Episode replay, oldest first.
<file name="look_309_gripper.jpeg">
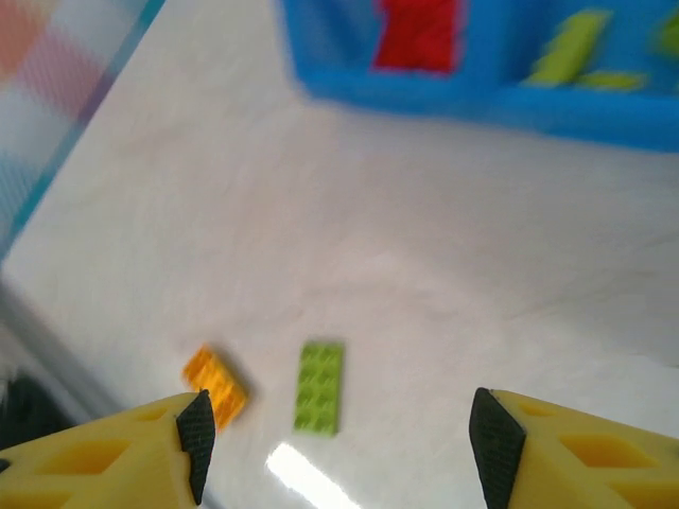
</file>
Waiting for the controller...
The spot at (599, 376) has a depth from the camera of 24.2cm.
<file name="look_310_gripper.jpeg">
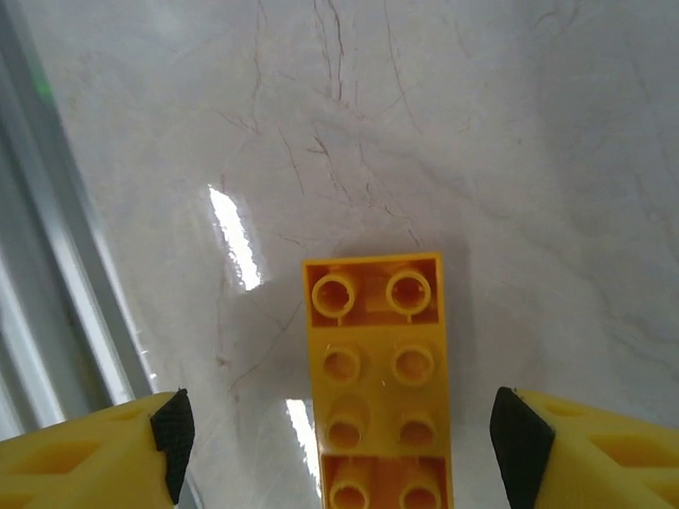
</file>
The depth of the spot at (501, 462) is 8.9cm.
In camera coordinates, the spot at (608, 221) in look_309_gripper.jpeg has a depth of 26.5cm.
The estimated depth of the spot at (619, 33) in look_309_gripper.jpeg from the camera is 29.7cm.
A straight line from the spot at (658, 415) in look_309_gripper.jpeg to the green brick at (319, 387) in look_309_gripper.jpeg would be 20.2cm long.
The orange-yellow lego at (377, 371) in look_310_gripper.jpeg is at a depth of 9.5cm.
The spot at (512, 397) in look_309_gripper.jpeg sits 8.4cm from the camera.
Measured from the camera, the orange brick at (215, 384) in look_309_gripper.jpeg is 32.3cm away.
